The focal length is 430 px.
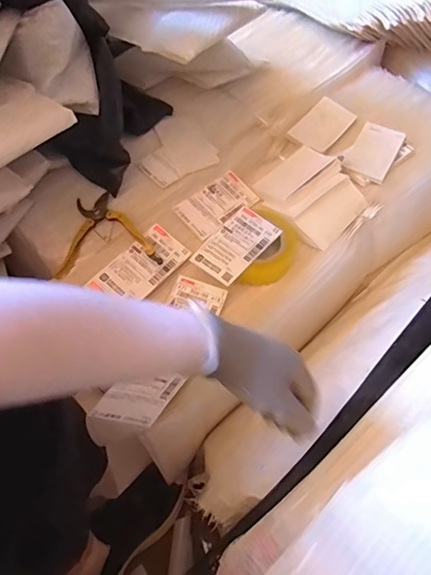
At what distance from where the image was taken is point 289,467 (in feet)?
1.702

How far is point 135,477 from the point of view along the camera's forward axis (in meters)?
0.575

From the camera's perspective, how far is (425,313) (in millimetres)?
615

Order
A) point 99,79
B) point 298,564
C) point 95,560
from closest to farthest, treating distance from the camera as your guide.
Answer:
point 298,564 → point 95,560 → point 99,79

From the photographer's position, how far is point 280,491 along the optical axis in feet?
1.642

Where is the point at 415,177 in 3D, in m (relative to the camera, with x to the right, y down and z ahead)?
(0.345, -0.189, 0.746)

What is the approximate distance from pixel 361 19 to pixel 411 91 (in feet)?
0.553

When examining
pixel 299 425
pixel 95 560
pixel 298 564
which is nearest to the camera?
pixel 298 564

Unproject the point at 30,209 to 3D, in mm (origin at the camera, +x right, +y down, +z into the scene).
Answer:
(-289, -122, 676)

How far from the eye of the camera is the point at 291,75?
2.777ft

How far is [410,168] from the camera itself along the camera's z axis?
0.758 metres

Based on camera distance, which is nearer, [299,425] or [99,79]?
[299,425]

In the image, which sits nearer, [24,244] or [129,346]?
[129,346]

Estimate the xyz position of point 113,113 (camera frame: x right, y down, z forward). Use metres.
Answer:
(-0.148, -0.254, 0.632)

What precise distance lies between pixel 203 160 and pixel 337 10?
18.03 inches

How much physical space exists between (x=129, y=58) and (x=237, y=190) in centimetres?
28.7

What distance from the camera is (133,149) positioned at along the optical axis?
740 mm

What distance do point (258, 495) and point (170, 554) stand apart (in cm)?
20.8

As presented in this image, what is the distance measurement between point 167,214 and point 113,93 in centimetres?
19.2

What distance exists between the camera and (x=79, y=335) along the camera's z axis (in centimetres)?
28.2

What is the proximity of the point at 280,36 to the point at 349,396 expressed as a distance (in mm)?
767

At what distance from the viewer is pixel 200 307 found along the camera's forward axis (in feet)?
1.088

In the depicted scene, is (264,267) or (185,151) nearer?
(264,267)
